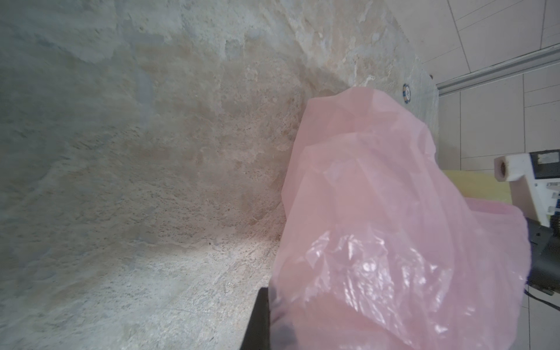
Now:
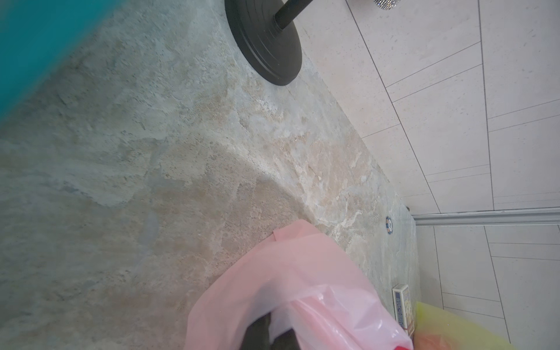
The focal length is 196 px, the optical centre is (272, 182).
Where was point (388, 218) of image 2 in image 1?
[405, 85]
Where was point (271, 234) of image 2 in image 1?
[272, 98]
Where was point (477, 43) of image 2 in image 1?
out of view
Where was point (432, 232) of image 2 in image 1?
[458, 98]
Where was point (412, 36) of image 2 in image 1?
out of view
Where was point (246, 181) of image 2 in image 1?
[233, 37]
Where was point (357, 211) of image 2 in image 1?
[368, 76]
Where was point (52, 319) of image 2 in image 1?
[89, 163]
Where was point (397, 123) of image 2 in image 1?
out of view
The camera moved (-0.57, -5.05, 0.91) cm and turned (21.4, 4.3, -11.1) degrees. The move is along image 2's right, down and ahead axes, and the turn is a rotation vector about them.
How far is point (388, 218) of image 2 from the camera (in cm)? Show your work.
Match in image 1: (405, 85)
Lens distortion: small, but non-square pixels can throw off triangulation
Depth: about 44.8 cm
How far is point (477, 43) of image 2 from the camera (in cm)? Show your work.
Match in image 1: out of view, so can't triangulate
Depth: about 26.9 cm
